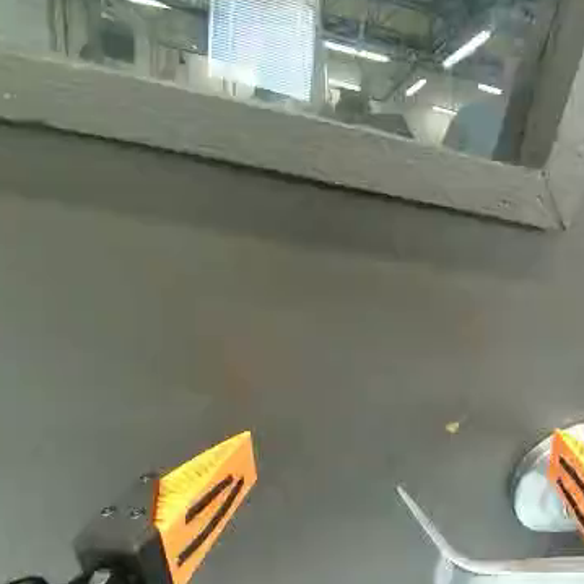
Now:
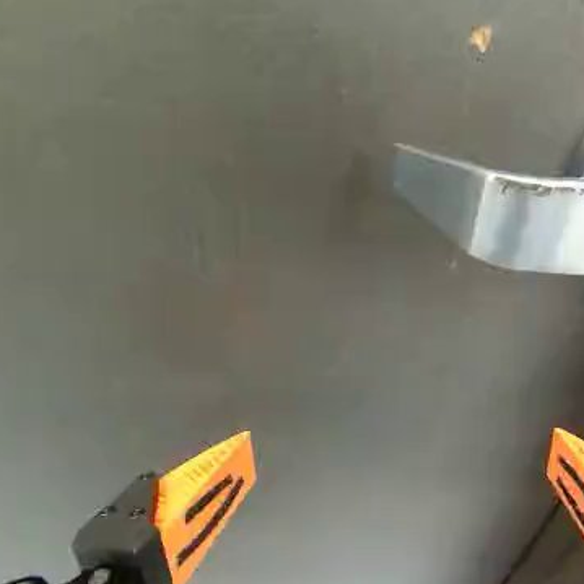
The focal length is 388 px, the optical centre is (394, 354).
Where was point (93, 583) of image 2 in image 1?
on the gripper
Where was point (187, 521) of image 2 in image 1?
on the gripper
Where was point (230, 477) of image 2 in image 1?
on the gripper
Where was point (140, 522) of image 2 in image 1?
on the gripper
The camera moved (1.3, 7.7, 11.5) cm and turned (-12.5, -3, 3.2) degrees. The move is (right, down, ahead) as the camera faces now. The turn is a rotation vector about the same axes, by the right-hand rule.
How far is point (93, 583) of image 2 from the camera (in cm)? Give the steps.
Match in image 1: it moves with the camera, so can't triangulate
Depth ≈ 10.0 cm
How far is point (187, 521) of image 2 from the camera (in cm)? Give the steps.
Match in image 1: it moves with the camera, so can't triangulate
Depth ≈ 13.1 cm
